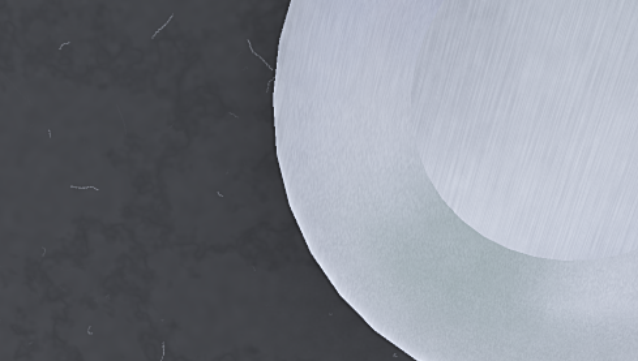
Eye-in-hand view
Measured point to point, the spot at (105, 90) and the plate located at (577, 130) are 143 mm apart.
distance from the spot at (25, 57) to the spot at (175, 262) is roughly 79 mm
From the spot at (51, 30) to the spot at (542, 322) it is 174 mm.
